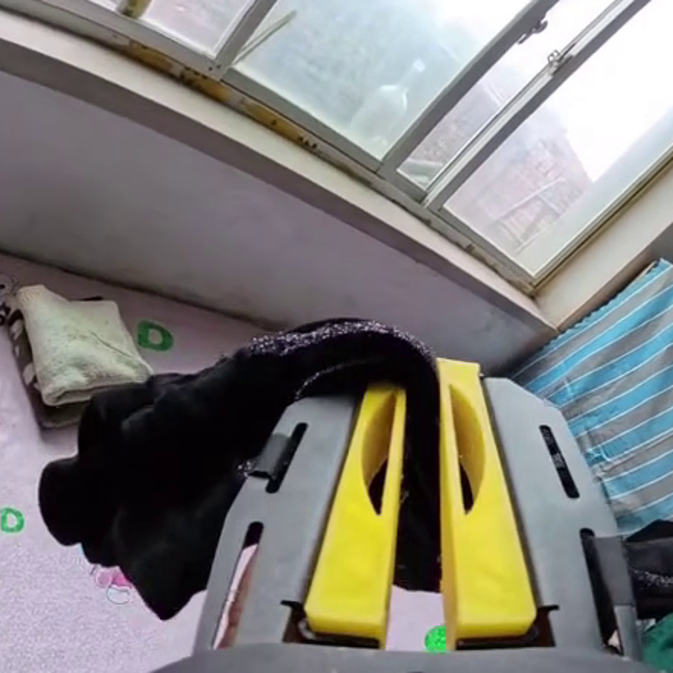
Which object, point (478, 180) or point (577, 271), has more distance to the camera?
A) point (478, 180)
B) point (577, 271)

B)

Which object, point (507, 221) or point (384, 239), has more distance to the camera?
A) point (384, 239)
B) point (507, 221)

B)

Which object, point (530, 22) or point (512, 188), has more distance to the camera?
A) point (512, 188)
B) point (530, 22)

A)

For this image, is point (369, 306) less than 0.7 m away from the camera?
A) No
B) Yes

A)

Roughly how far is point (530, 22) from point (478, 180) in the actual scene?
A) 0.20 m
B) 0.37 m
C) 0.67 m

C)

